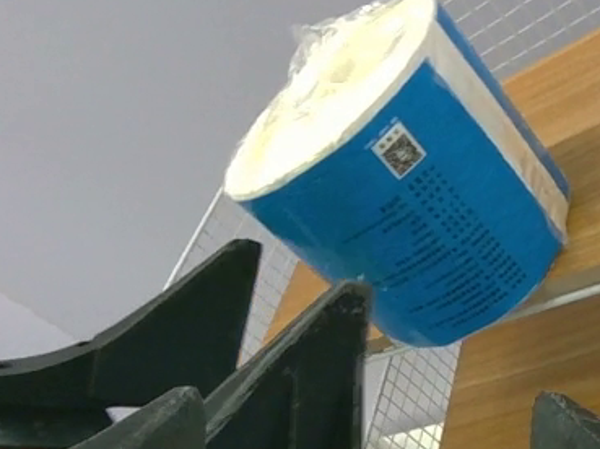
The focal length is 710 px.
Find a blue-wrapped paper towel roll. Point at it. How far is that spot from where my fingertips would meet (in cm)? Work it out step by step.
Where the fingertips would meet: pixel (365, 403), depth ≈ 14.9 cm
Blue-wrapped paper towel roll: pixel (392, 171), depth ≈ 24.7 cm
Forward = object depth − fingertip depth = 24.7 − 14.9 = 9.8 cm
Right of the fingertips ≈ 0.7 cm
Down from the fingertips ≈ -6.9 cm
Distance = √(forward² + right² + down²) = √(9.8² + 0.7² + (-6.9)²) = 12.0 cm
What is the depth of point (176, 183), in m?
0.699
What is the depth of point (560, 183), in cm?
29.6
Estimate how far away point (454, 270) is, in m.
0.270
